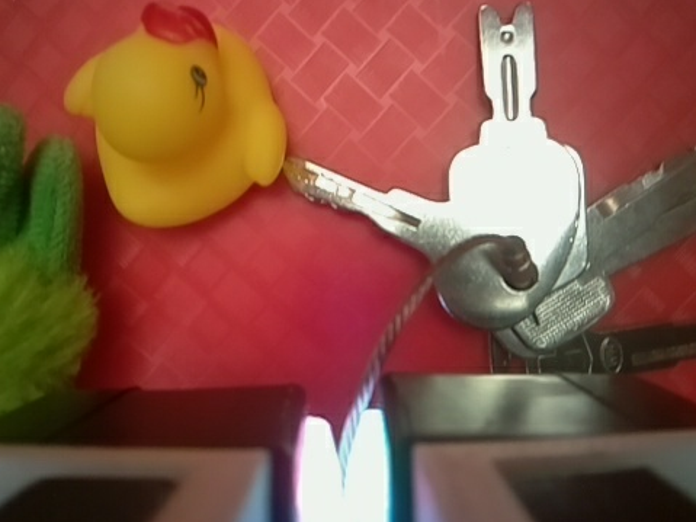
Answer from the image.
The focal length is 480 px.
Please report the distance between the lens and the yellow duck. Answer in millimeters. Digits only.
Answer: 63
What gripper opening do I need for the yellow duck in millimeters? Digits only.
Answer: 29
